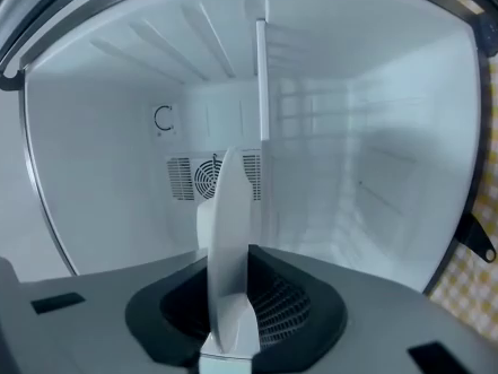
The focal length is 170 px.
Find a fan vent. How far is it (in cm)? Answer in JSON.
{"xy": [178, 166], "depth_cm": 31.6}
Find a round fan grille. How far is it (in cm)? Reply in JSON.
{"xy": [207, 173], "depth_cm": 31.0}
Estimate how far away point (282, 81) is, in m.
0.26
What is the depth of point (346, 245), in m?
0.28
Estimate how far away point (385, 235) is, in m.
0.18
